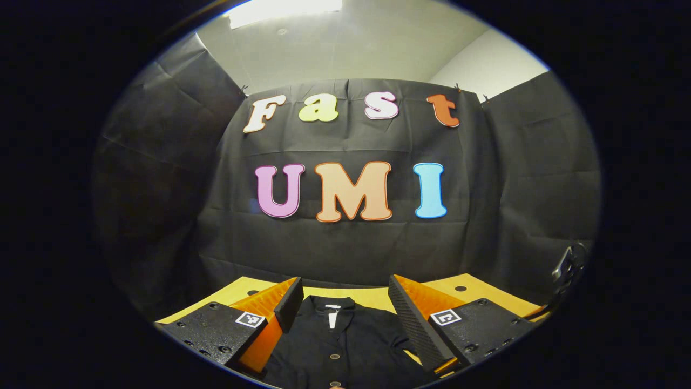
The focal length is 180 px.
Work out how far point x=451, y=224 is from the camera's viewpoint. In millimetres, please. A rough figure will do. -> Looks like 687 millimetres.
Is point x=358, y=303 at less than 200 millimetres from the camera? -> No
Let me know the depth of point x=307, y=227. In millimetres, please. A rough figure will do. -> Looks like 757 millimetres.
How far from the camera would you say point x=259, y=273 is? In millimetres, please. A rough figure will do. -> That's 756 millimetres.
Range to point x=219, y=276? In millimetres, please. A rough figure will do. -> Depth: 731 millimetres.
What's the depth to point x=339, y=201? In millimetres, please. A rough figure will do. -> 756 millimetres from the camera.
how far away is point x=438, y=182 from the camera in this shot
In millimetres, please. A rough figure will do. -> Depth: 721 millimetres.
